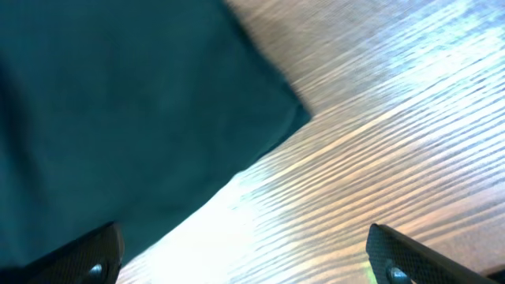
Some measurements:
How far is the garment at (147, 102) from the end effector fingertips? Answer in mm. 98
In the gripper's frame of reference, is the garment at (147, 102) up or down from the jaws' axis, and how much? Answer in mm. 30 up
